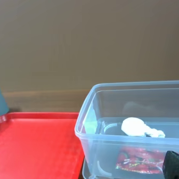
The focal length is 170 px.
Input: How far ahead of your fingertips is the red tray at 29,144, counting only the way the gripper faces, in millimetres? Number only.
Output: 247
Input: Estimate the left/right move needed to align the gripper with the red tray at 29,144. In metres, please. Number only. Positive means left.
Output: +0.121
